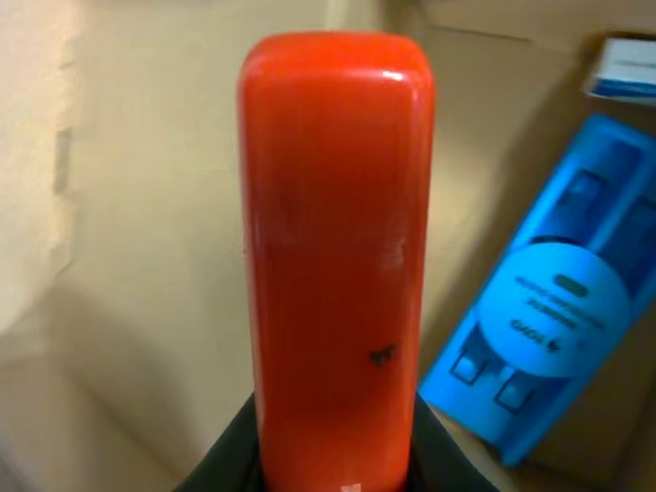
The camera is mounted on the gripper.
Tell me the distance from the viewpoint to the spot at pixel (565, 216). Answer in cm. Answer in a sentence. The spot at pixel (565, 216) sits about 16.7 cm away.
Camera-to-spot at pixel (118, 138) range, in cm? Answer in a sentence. It's about 17.3 cm away.
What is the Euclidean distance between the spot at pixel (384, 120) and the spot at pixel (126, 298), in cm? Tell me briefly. Somewhere around 16.1 cm.
